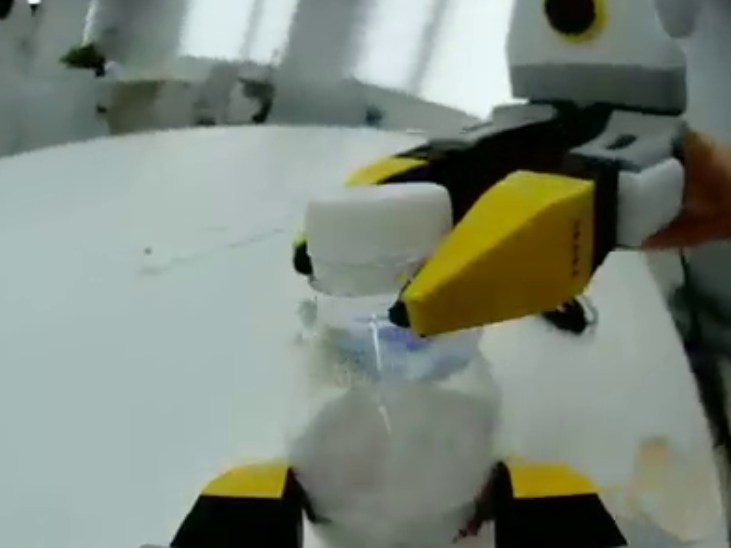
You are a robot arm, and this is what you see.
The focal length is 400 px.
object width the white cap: 2.9 cm
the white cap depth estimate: 7.8 cm
